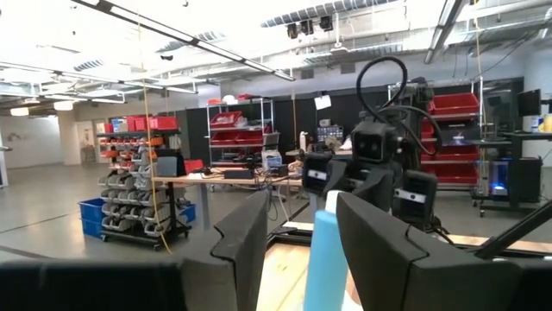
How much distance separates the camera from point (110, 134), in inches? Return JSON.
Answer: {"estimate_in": 119.4}
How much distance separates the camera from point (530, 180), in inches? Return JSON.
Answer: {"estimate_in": 123.4}
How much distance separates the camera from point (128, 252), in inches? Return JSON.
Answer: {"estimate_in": 110.1}
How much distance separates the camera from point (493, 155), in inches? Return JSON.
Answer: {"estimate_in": 134.4}
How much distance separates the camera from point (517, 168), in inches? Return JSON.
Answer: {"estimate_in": 124.4}
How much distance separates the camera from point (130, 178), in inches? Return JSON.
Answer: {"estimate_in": 116.4}
